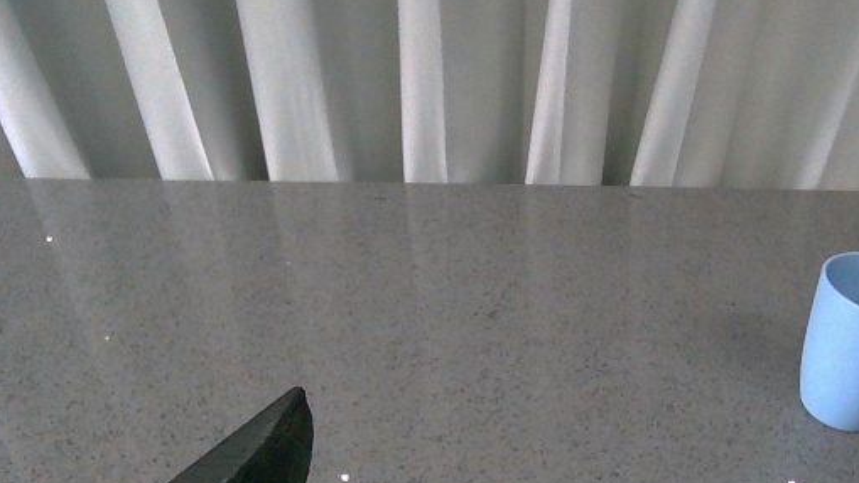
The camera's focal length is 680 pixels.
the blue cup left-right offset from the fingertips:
Right 7.4 inches.
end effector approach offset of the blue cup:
9.8 inches.
